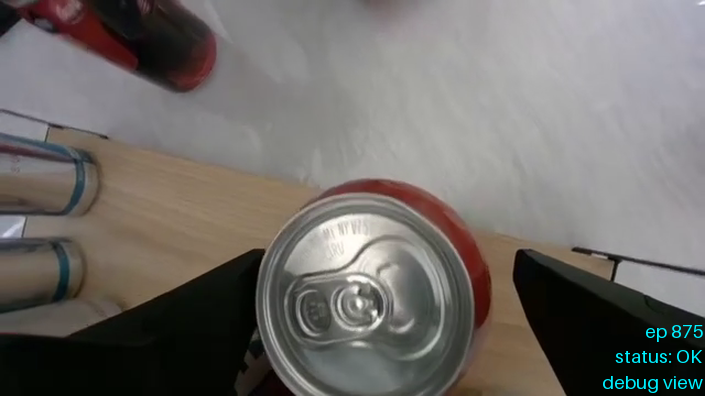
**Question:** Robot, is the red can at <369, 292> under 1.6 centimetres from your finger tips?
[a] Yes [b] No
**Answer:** [b]

